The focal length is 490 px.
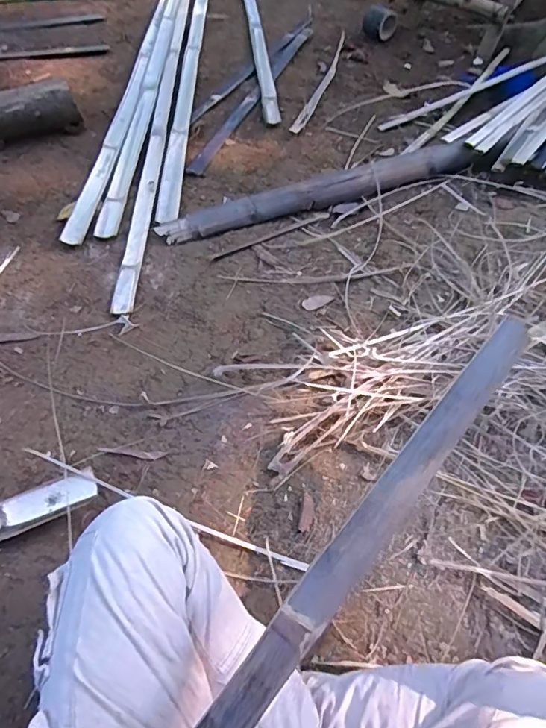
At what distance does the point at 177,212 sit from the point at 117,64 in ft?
2.97

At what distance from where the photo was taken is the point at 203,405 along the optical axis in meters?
0.90

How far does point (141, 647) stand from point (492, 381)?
0.43 metres

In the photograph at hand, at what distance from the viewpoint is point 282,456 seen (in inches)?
32.33

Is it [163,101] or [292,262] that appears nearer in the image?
[292,262]

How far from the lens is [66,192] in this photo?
1.29 m

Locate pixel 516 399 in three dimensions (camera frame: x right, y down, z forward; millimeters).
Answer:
(414, 60, 832)

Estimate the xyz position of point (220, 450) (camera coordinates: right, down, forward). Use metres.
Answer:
(-0.091, 0.150, 0.851)

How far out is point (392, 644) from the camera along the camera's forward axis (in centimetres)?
67.1

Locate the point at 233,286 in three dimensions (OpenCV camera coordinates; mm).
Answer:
(-88, -172, 1079)

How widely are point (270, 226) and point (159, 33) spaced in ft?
3.67

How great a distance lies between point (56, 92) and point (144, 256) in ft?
2.04

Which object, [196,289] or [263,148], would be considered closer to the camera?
[196,289]

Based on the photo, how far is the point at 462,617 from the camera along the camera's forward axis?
680 millimetres

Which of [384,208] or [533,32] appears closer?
[384,208]

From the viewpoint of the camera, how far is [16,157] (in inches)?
54.58

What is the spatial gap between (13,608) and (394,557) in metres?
0.55

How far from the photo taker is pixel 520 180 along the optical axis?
120.9 centimetres

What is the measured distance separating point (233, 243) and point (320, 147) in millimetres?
463

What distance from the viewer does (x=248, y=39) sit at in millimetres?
1748

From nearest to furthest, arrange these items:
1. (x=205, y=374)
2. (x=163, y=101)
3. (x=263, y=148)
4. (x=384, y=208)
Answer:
(x=205, y=374) → (x=384, y=208) → (x=263, y=148) → (x=163, y=101)

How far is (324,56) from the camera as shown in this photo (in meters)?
1.75

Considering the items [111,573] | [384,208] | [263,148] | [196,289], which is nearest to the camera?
[111,573]
